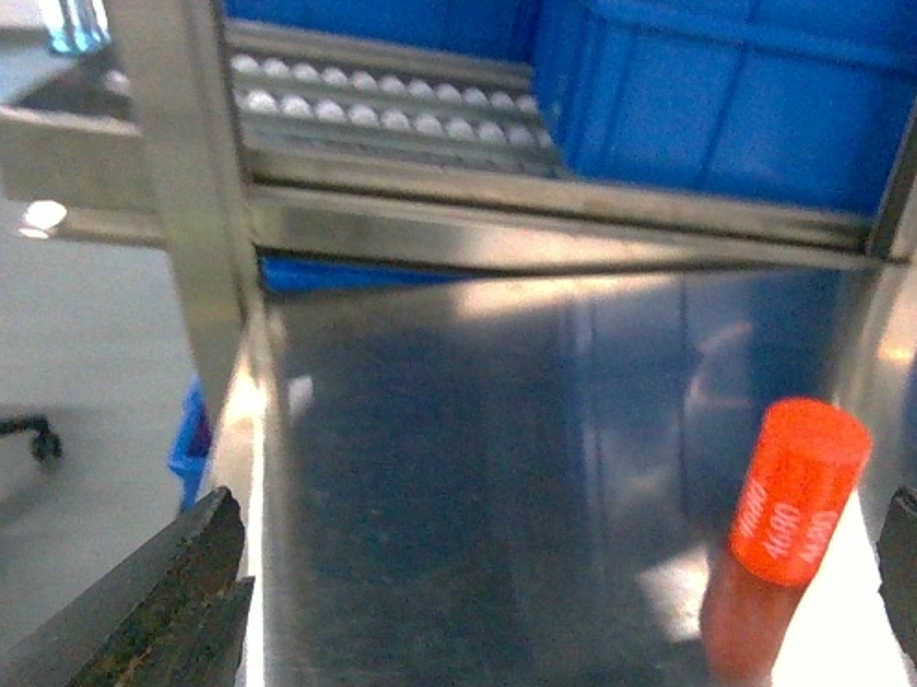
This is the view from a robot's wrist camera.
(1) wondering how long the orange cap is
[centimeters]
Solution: 9.2 cm.
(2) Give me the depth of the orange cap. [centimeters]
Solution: 32.9 cm.
